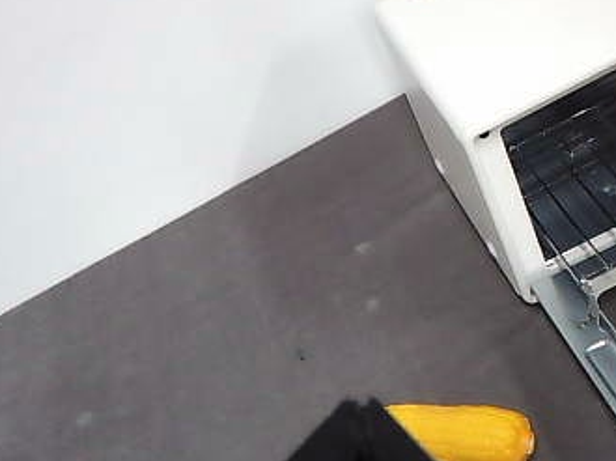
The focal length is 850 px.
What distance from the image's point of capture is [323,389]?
70.1 cm

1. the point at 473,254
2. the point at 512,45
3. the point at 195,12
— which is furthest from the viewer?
the point at 195,12

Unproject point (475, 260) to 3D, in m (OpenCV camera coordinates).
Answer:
(0.145, 0.026, 0.725)

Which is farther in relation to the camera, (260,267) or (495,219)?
(260,267)

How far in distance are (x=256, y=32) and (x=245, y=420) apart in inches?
15.07

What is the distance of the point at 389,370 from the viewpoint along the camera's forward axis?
68.4 cm

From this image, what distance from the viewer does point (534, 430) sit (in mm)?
591

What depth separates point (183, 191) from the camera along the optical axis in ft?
3.081

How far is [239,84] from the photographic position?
881mm

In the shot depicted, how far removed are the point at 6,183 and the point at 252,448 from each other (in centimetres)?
38.8

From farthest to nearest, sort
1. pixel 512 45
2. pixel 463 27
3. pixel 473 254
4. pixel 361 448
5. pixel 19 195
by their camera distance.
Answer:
pixel 19 195, pixel 473 254, pixel 463 27, pixel 512 45, pixel 361 448

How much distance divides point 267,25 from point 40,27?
211mm

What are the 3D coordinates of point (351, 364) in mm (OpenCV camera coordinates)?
(37, 113, 705)

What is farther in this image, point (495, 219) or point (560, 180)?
point (560, 180)

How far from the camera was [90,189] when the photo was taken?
2.967 feet

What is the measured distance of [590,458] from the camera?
1.834ft

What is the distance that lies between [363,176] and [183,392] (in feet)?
0.925

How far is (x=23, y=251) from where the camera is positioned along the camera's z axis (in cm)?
92.5

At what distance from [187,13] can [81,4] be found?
0.315ft

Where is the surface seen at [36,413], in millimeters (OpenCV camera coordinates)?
(-261, 177, 832)

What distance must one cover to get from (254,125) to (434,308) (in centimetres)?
31.8

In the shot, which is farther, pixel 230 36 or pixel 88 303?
pixel 88 303

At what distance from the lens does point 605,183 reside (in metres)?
0.631
